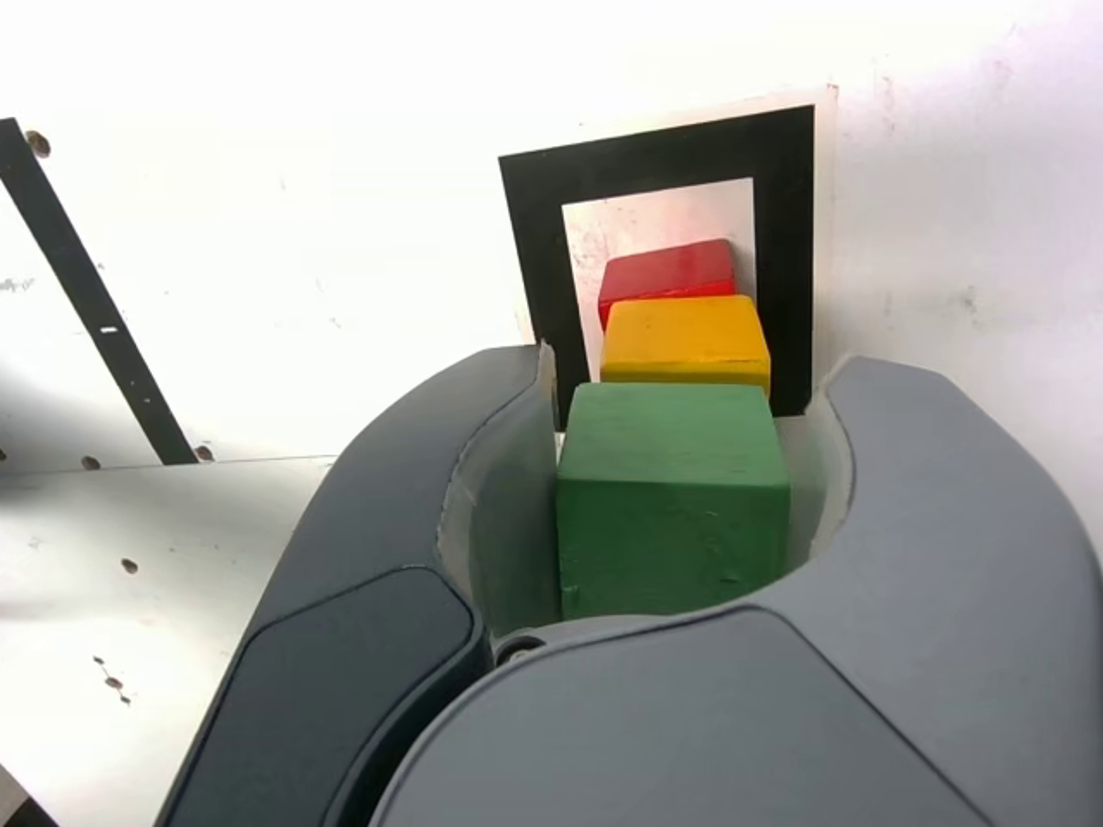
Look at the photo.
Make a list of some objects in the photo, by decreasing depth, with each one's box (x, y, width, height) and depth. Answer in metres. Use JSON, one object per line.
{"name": "red block", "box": [598, 239, 138, 92], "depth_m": 0.203}
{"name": "yellow block", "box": [601, 296, 169, 102], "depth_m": 0.165}

